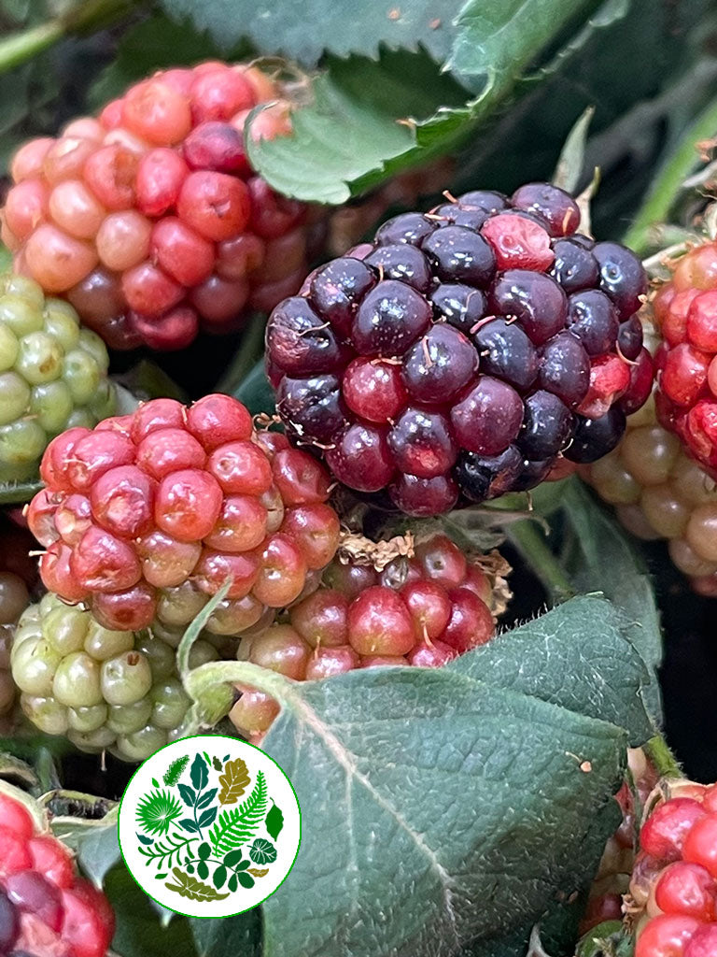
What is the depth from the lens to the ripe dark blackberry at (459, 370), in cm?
10.9
